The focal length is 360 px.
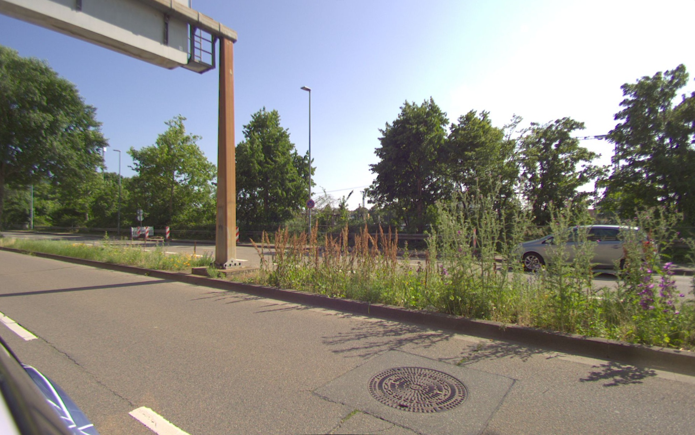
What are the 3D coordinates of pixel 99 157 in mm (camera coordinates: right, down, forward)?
(-19475, -4559, 28926)

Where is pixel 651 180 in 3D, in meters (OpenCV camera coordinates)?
(15.74, -1.77, 18.35)

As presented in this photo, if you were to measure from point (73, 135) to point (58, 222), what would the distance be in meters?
36.3

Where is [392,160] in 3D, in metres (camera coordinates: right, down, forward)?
(2.91, -3.10, 20.60)

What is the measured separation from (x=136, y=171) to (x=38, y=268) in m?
30.3

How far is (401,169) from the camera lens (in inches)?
801

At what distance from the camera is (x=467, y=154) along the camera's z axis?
60.1 feet

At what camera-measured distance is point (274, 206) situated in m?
35.1

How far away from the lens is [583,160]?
19469 mm

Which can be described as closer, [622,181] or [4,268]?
[4,268]

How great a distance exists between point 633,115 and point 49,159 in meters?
34.7

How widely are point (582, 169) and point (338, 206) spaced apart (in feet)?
57.6

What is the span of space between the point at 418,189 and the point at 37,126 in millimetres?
26127

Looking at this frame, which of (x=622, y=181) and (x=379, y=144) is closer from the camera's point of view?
(x=622, y=181)

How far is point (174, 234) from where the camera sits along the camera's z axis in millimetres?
36355

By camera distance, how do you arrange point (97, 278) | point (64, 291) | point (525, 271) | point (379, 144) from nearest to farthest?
point (525, 271) → point (64, 291) → point (97, 278) → point (379, 144)

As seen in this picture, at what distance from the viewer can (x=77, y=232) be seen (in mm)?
51552

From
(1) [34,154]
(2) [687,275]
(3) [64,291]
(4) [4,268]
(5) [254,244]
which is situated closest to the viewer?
(2) [687,275]

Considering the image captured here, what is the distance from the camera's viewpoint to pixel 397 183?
22488 millimetres

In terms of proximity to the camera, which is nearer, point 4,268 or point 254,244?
point 254,244

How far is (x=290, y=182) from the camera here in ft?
97.4

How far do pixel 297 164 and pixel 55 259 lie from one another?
776 inches

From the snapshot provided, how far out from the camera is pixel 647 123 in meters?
15.2
